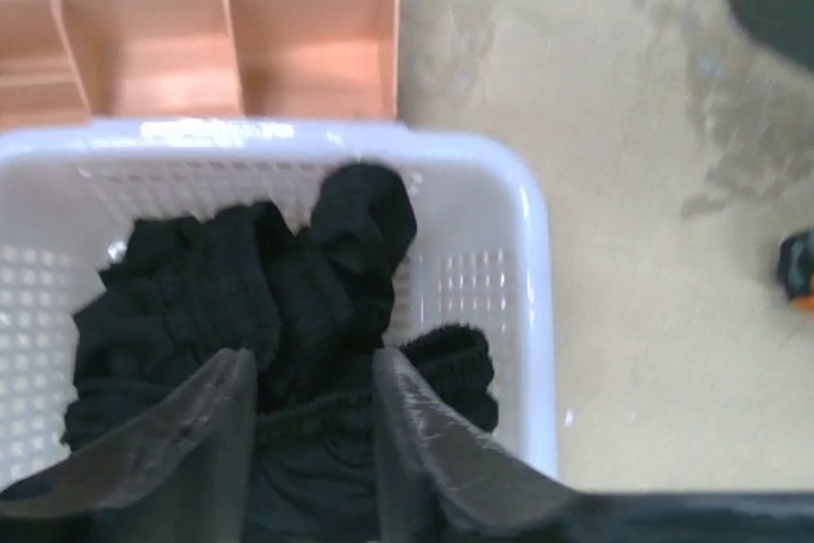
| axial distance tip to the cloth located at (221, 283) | 10.7 cm. |
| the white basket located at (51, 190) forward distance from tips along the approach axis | 15.0 cm. |
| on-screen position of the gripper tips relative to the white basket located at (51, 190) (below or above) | Below. |
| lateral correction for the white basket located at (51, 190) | Left. |
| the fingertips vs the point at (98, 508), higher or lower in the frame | Higher. |
